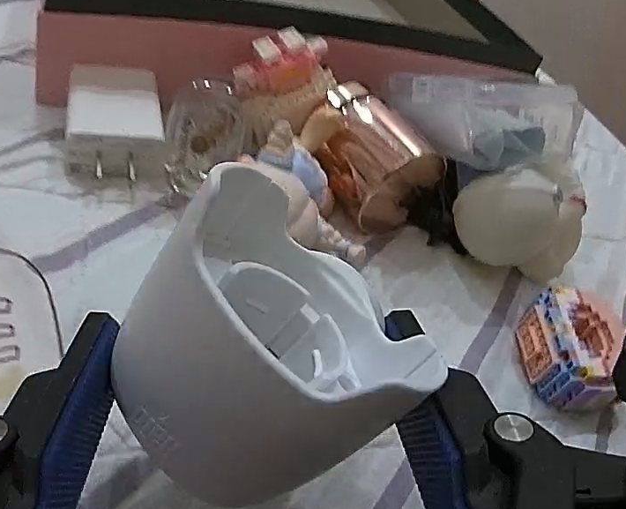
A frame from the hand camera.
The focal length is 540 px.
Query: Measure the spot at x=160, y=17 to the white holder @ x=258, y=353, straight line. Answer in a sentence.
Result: The white holder @ x=258, y=353 lies at a distance from the spot at x=160, y=17 of about 17.8 cm.
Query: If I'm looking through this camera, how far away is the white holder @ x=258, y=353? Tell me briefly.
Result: The depth at the white holder @ x=258, y=353 is 8.1 cm.
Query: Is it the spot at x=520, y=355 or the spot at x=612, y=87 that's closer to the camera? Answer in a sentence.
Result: Weighing the spot at x=520, y=355 against the spot at x=612, y=87 for camera distance, the nearer is the spot at x=520, y=355.
